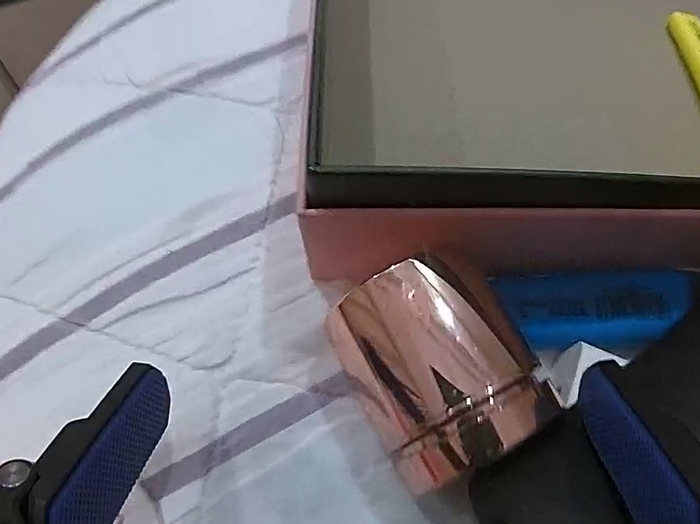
(1) The rose-gold cup wider than 6 cm? Answer in JSON.
Solution: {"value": false}
(2) Where is the blue case at (613, 310) relative to the rose-gold cup in the image, left or right? Answer in JSON.
Solution: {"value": "right"}
(3) With the blue case at (613, 310) as the reference, is the rose-gold cup down or up on screen? Answer in JSON.
Solution: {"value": "down"}
